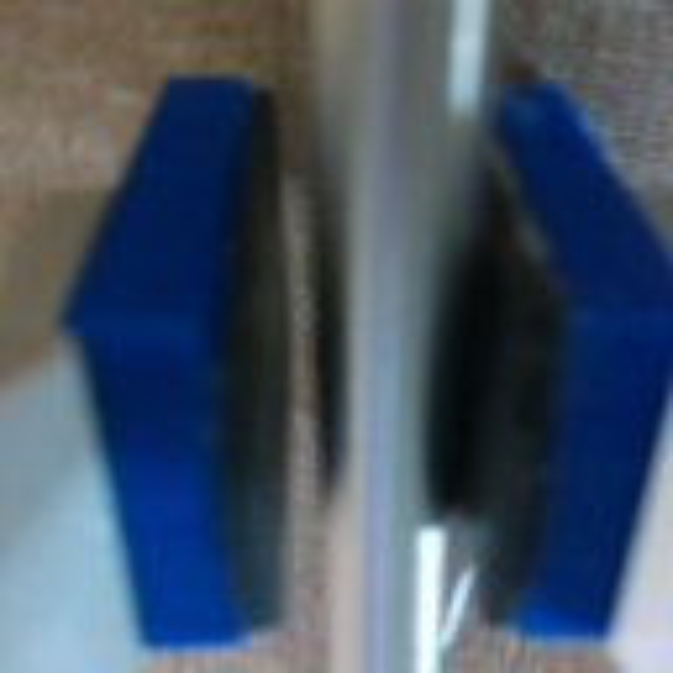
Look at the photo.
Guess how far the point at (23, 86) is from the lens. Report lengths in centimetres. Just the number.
10.8
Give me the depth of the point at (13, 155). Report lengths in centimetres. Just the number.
11.3
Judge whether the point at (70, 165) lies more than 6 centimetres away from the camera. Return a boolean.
True
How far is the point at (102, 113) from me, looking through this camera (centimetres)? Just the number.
10.9
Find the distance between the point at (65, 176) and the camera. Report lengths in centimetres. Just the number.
11.3
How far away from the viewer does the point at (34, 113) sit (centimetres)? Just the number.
10.9
